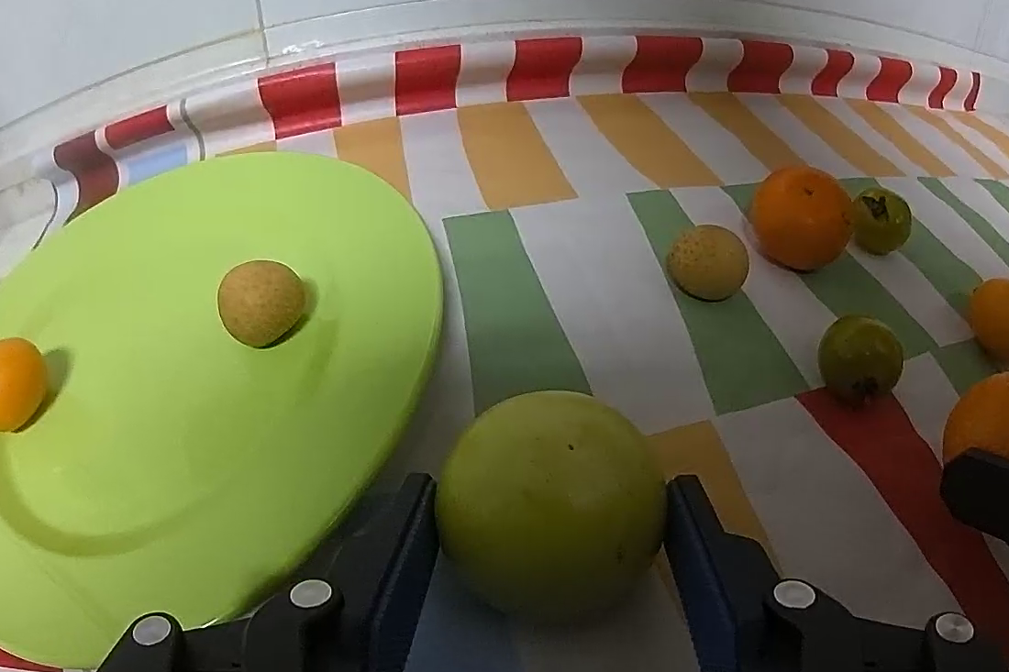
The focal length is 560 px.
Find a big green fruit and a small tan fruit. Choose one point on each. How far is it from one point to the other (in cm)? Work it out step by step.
Big green fruit: at (549, 497), depth ≈ 9.6 cm
Small tan fruit: at (260, 298), depth ≈ 15.4 cm
Gap across the image ≈ 9.7 cm
Depth gap = 15.4 - 9.6 = 5.8 cm
Distance = √(gap across the image² + depth gap²) = √(9.7² + 5.8²) = 11.3 cm
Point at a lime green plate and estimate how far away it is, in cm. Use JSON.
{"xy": [182, 464], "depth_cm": 13.4}
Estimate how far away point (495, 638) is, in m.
0.114
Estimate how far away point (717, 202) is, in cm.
23.8
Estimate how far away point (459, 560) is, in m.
0.102
